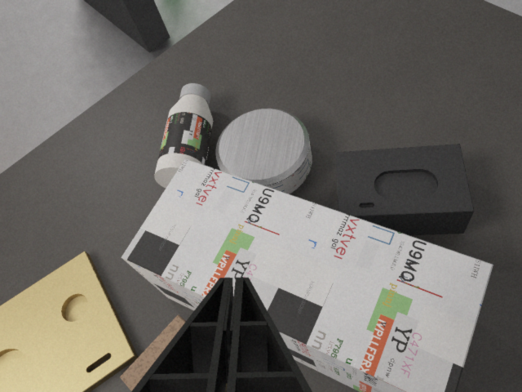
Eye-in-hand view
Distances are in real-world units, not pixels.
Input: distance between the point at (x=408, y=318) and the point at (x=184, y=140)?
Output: about 24.9 cm
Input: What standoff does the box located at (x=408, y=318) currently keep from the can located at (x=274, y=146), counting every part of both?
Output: about 2.3 cm
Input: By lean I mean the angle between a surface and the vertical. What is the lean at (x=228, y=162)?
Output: about 89°
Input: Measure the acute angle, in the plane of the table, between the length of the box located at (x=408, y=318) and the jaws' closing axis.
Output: about 28°
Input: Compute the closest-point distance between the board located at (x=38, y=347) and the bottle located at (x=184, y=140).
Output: about 8.9 cm
